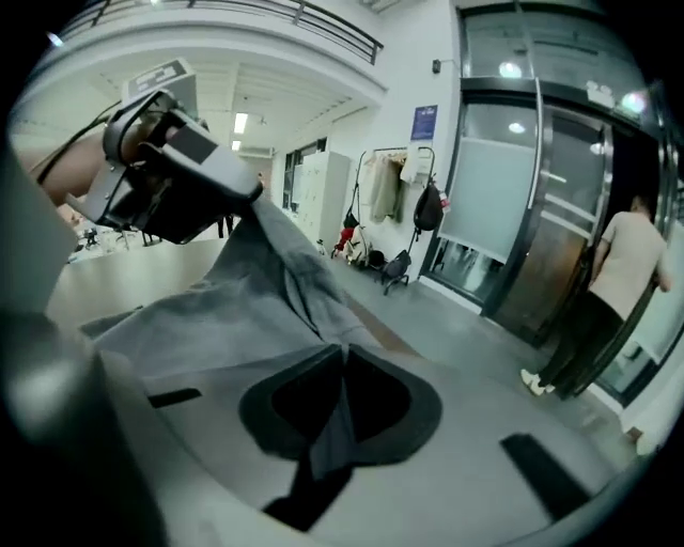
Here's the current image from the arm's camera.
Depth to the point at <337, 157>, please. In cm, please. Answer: 221
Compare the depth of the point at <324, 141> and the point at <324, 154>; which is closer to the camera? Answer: point at <324, 154>
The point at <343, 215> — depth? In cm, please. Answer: 273
